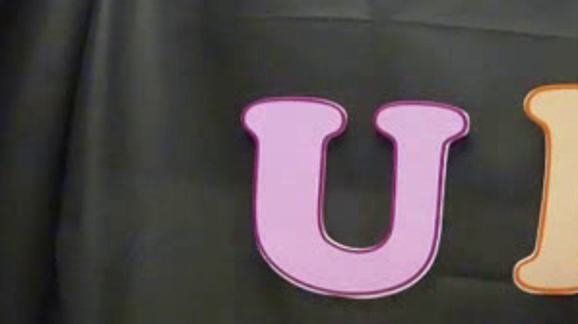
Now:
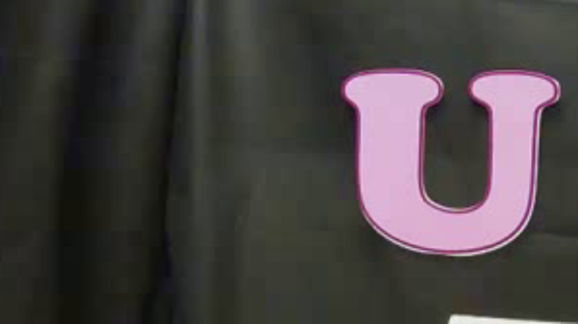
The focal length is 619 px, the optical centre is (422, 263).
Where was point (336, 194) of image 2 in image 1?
[233, 229]
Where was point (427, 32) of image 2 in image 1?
[335, 58]
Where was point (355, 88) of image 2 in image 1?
[256, 116]
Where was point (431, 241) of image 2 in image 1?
[329, 282]
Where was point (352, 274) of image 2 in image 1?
[245, 314]
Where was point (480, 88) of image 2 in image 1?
[385, 119]
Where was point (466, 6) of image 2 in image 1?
[377, 32]
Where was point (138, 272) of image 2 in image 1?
[25, 303]
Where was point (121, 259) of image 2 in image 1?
[6, 288]
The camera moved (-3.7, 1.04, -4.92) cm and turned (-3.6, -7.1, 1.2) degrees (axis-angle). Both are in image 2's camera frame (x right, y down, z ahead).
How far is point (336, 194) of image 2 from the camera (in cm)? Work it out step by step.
Match in image 1: (233, 229)
Lens distortion: too large to triangulate
Estimated depth ~ 89.3 cm
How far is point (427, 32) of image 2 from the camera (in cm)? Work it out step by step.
Match in image 1: (335, 58)
Lens distortion: too large to triangulate
Estimated depth ~ 82.8 cm
